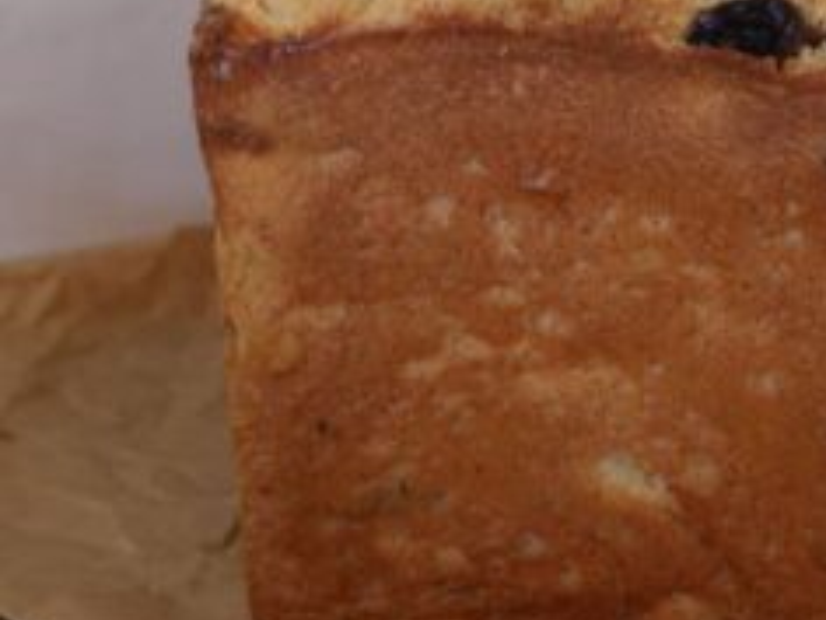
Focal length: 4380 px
> camera to the loaf of bread distance pls
[A] 125.8 centimeters [B] 30.1 centimeters [C] 61.6 centimeters
C
> How far is the dark raisin located at (x=754, y=26) from where the picture was taken?
[A] 61.4 centimeters [B] 24.8 centimeters [C] 96.6 centimeters [D] 39.1 centimeters
A
